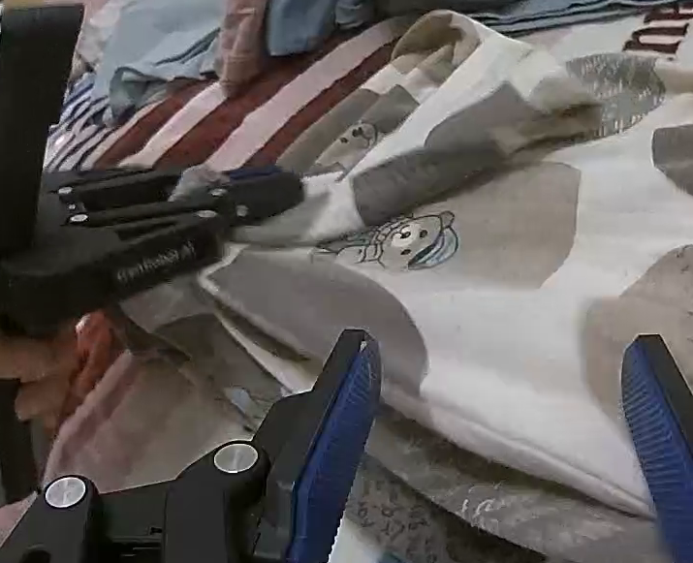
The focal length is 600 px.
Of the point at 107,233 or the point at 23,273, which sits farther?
the point at 107,233

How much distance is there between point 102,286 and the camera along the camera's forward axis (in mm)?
202

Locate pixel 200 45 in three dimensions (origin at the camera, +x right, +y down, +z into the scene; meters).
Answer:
(-0.177, -0.256, 0.628)

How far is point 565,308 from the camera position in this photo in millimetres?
155

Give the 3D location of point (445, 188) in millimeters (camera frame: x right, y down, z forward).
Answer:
(39, -37, 236)

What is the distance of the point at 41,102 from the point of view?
18.4 cm

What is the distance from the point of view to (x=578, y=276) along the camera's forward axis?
0.535 ft

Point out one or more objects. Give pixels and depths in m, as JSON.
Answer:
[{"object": "pants", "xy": [606, 234], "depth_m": 0.170}]

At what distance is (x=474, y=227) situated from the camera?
0.682ft

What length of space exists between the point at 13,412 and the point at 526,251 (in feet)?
0.727

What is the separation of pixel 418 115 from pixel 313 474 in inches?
8.98

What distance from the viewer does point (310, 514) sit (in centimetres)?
8.0

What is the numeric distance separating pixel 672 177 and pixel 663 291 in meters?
0.048

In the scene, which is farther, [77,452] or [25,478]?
[77,452]

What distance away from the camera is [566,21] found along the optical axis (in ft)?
1.124

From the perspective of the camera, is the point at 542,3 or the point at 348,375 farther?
the point at 542,3

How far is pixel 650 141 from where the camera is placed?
0.186 meters

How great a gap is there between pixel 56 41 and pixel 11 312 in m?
0.095
